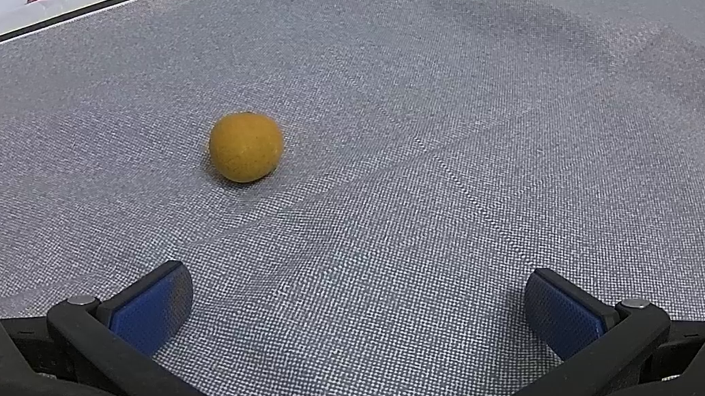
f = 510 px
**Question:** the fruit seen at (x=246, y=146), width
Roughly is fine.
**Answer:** Maybe 0.03 metres.

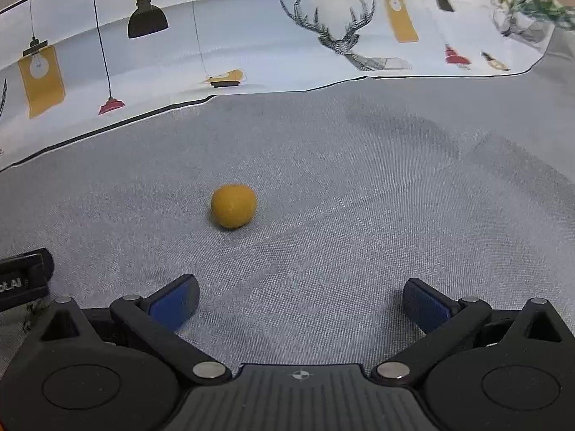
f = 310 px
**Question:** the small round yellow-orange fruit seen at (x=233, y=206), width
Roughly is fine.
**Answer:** Maybe 0.03 metres.

